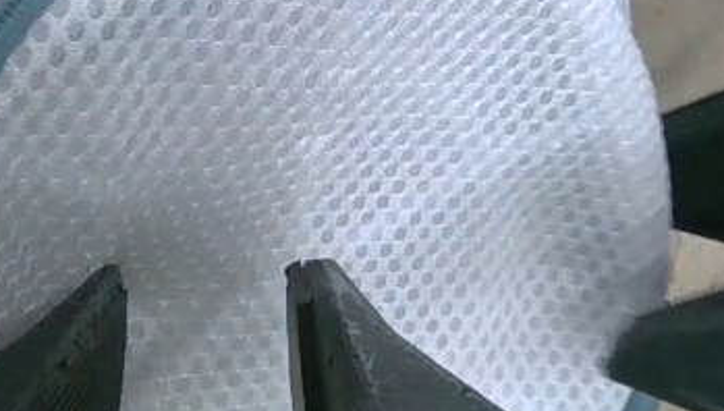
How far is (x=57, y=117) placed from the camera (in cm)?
11.4

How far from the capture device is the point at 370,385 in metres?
0.095

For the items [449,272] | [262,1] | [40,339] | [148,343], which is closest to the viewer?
[40,339]

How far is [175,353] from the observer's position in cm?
15.3

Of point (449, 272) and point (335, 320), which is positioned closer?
point (335, 320)

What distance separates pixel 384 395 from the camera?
92mm

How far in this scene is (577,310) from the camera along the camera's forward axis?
19.2 cm

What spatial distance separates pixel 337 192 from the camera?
0.515 ft

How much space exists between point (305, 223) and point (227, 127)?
0.093 ft

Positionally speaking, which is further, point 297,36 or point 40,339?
point 297,36

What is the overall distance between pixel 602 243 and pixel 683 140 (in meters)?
0.036

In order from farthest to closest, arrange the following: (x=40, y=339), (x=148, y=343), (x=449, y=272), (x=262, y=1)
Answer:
(x=449, y=272) > (x=148, y=343) > (x=262, y=1) > (x=40, y=339)

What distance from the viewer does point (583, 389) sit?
19.7 cm

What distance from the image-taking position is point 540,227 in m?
0.183

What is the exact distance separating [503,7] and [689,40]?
0.158 metres

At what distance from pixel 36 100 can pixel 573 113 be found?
0.102 meters

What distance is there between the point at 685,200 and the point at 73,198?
0.484 ft

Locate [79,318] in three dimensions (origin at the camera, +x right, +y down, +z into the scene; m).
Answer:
(-0.037, 0.015, 0.114)

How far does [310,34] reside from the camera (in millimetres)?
135

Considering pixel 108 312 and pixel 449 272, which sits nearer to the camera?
pixel 108 312

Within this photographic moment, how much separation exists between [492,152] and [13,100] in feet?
0.301

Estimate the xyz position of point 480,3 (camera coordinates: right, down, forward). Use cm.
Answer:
(1.9, -3.4, 14.9)

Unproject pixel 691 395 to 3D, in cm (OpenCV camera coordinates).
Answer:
(5.6, 3.2, 16.4)
